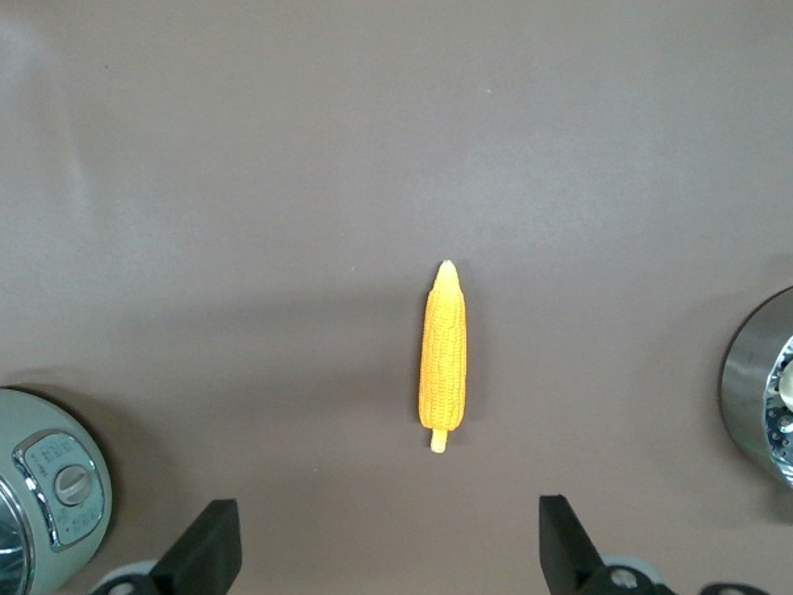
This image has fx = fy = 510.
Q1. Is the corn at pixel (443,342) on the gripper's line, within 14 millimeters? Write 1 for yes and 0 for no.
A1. 0

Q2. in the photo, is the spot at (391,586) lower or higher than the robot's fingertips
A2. In the photo, the spot at (391,586) appears lower than the robot's fingertips.

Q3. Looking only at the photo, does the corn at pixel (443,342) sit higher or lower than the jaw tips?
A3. The corn at pixel (443,342) is higher in the photo.

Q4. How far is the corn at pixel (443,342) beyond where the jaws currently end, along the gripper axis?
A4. Looks like 0.369 meters.

